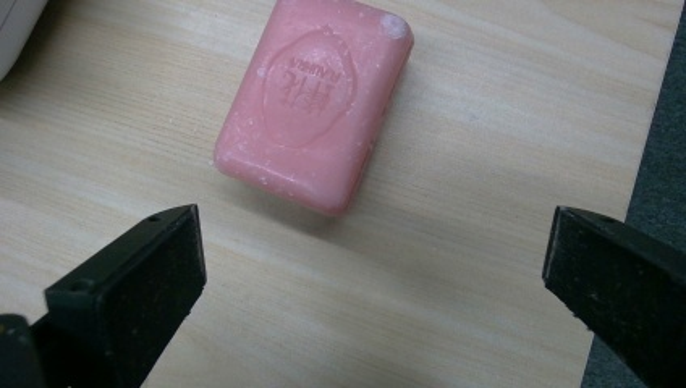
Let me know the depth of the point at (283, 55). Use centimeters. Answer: 12.4 centimeters
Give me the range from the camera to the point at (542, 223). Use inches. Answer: 5.5 inches
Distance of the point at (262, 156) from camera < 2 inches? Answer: no
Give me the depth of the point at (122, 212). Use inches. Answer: 6.1 inches
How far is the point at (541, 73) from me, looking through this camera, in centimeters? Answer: 14.5 centimeters
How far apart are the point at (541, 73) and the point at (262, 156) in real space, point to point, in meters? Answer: 0.118 meters
